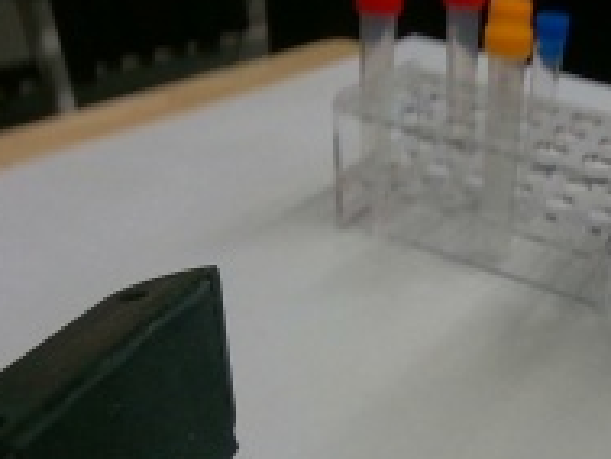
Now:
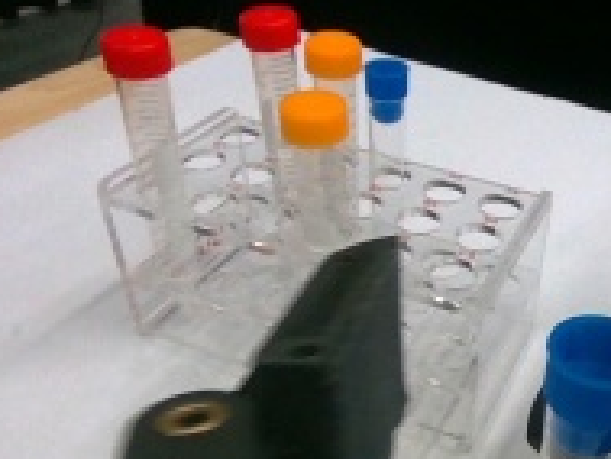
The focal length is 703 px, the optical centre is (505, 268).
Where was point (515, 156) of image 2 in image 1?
out of view
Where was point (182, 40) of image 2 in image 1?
[336, 47]
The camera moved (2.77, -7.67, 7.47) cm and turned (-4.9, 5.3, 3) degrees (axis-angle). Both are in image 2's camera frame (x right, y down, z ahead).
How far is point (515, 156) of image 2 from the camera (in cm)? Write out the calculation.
Match in image 1: out of view, so can't triangulate
Depth ≈ 44.8 cm
